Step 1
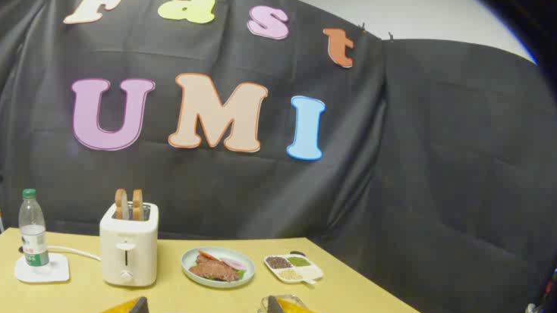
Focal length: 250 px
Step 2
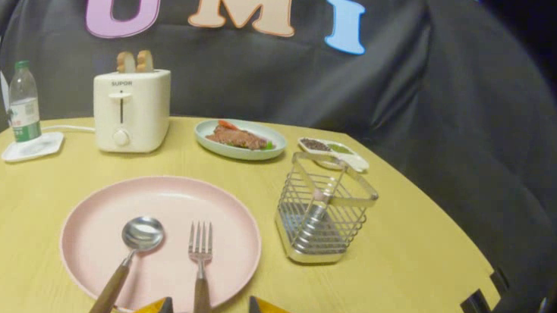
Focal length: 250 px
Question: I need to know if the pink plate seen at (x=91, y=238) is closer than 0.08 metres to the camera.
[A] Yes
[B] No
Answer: B

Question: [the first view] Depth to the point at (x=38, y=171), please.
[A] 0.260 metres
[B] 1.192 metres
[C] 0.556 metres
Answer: C

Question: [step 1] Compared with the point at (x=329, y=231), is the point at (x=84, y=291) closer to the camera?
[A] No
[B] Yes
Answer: B

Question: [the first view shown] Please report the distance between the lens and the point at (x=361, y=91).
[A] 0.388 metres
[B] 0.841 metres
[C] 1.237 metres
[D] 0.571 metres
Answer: C

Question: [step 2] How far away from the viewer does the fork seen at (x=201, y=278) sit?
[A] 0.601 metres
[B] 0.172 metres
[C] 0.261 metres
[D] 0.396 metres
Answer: B

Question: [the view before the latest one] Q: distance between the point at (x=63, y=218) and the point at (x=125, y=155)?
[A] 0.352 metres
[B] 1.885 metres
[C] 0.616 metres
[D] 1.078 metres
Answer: A

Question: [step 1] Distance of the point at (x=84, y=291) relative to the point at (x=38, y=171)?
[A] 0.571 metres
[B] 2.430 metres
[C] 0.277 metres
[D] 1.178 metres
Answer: A

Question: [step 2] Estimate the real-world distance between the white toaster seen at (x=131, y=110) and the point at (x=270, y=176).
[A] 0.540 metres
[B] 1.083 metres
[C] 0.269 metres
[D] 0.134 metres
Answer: C

